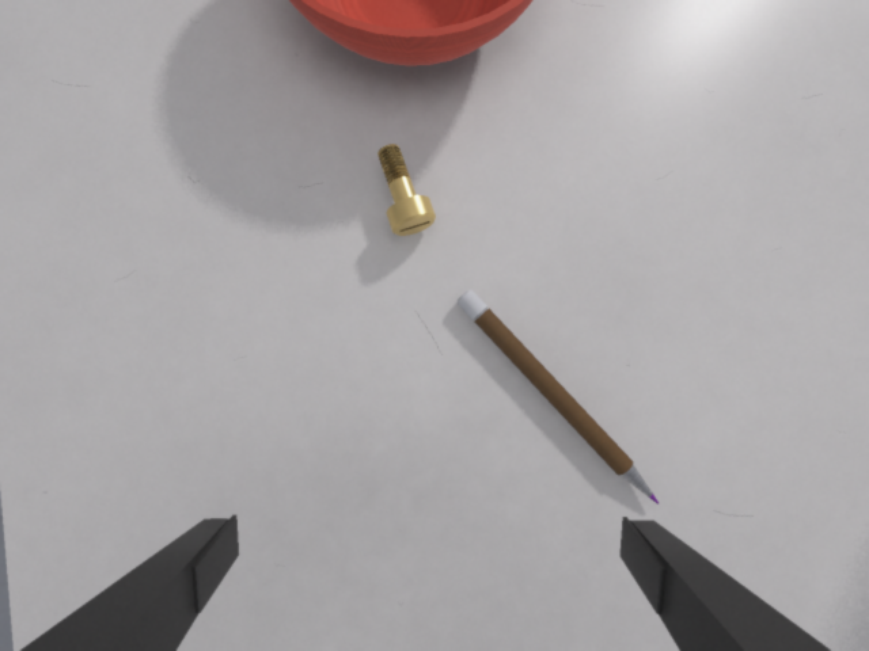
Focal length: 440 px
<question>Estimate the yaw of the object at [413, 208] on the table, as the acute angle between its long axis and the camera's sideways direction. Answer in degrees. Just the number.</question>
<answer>71</answer>
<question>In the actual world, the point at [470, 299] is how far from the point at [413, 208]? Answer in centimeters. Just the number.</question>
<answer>4.2</answer>
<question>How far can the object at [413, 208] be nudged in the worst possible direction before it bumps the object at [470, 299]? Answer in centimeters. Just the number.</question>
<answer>3.1</answer>
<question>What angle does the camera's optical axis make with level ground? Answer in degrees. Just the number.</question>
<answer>82</answer>
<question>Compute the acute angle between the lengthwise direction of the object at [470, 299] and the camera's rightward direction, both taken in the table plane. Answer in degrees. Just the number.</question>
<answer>47</answer>
